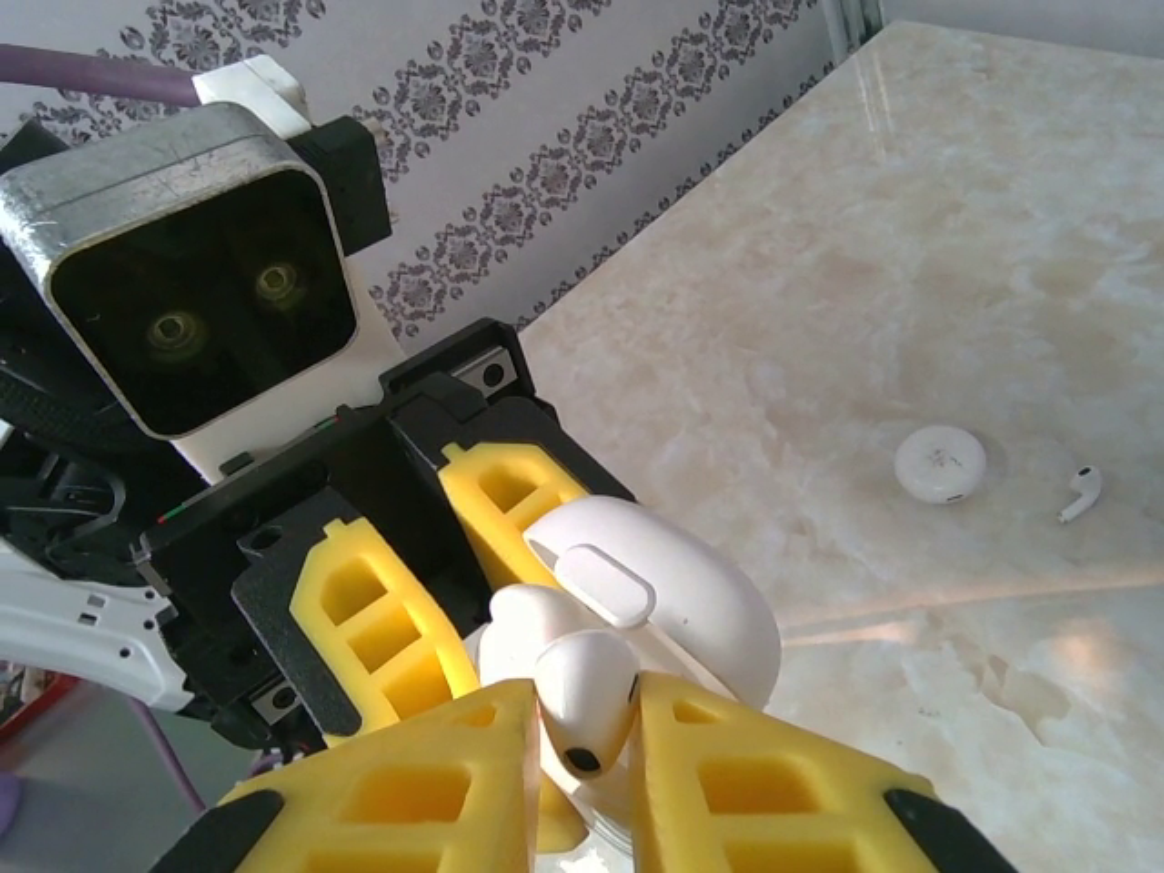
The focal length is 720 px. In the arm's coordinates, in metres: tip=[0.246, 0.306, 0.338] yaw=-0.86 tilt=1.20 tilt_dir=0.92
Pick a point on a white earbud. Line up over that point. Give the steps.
White earbud: pixel (582, 701)
Spot straight below the gripper: (587, 714)
Error right in the image ≈ 0.004 m
Error up in the image ≈ -0.003 m
Image right, in the arm's axes = (cos(yaw), sin(yaw)) = (cos(-0.86), sin(-0.86)) = (0.652, -0.758)
Image up, in the arm's axes = (-sin(yaw), cos(yaw)) = (0.758, 0.652)
Move = error right × image right + error up × image up = 0.004 × (0.652, -0.758) + (-0.003) × (0.758, 0.652) = (0.000, -0.005) m
Target = tip + move = (0.246, 0.306) + (0.000, -0.005) = (0.246, 0.301) m
Length of the move = √(0.000² + (-0.005)²) = 0.005 m
Already lined up (within 0.02 m)? 0.005 < 0.02, so yes
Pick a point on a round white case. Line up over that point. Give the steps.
Round white case: pixel (943, 462)
Spot straight below the gripper: (587, 714)
Error right in the image ≈ 0.078 m
Error up in the image ≈ 0.224 m
Image right, in the arm's axes = (cos(yaw), sin(yaw)) = (cos(-0.86), sin(-0.86)) = (0.652, -0.758)
Image up, in the arm's axes = (-sin(yaw), cos(yaw)) = (0.758, 0.652)
Move = error right × image right + error up × image up = 0.078 × (0.652, -0.758) + 0.224 × (0.758, 0.652) = (0.221, 0.087) m
Target = tip + move = (0.246, 0.306) + (0.221, 0.087) = (0.467, 0.393) m
Length of the move = √(0.221² + 0.087²) = 0.238 m
Already lined up (within 0.02 m)? 0.238 ≥ 0.02, so no
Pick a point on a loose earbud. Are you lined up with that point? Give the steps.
Loose earbud: pixel (1083, 491)
Spot straight below the gripper: (587, 714)
Error right in the image ≈ 0.139 m
Error up in the image ≈ 0.193 m
Image right, in the arm's axes = (cos(yaw), sin(yaw)) = (cos(-0.86), sin(-0.86)) = (0.652, -0.758)
Image up, in the arm's axes = (-sin(yaw), cos(yaw)) = (0.758, 0.652)
Move = error right × image right + error up × image up = 0.139 × (0.652, -0.758) + 0.193 × (0.758, 0.652) = (0.237, 0.020) m
Target = tip + move = (0.246, 0.306) + (0.237, 0.020) = (0.483, 0.326) m
Length of the move = √(0.237² + 0.020²) = 0.238 m
Lined up (within 0.02 m)? 0.238 ≥ 0.02, so no
